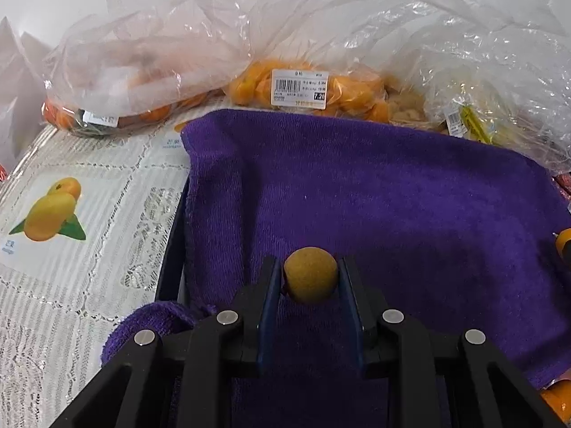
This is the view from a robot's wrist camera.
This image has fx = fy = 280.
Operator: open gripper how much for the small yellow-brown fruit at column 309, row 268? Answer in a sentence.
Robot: Side to side, the width of the small yellow-brown fruit at column 309, row 268 is about 2.1 centimetres.
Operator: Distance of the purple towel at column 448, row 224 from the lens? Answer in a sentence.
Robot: In this image, the depth of the purple towel at column 448, row 224 is roughly 18.9 centimetres.
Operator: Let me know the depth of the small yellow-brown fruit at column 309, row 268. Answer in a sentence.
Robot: The scene depth at the small yellow-brown fruit at column 309, row 268 is 10.7 centimetres.
